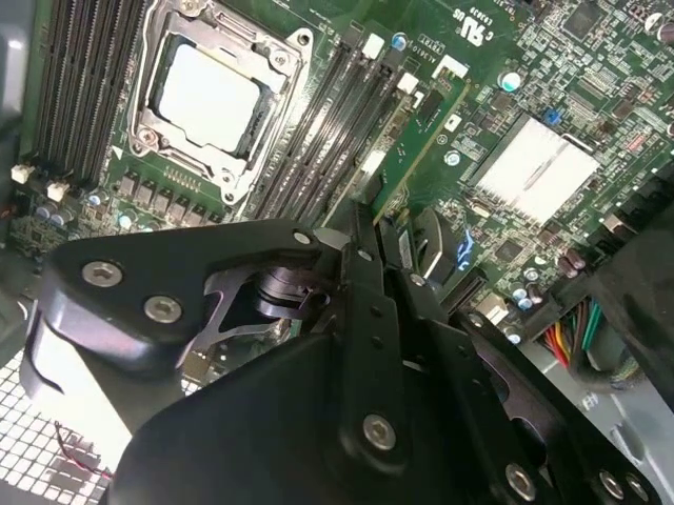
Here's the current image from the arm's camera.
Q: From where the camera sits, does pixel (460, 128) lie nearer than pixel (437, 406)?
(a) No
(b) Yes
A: a
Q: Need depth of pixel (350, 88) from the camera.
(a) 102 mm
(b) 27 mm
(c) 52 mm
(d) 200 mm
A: d
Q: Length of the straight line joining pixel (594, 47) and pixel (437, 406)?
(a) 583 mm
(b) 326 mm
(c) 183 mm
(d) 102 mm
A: c
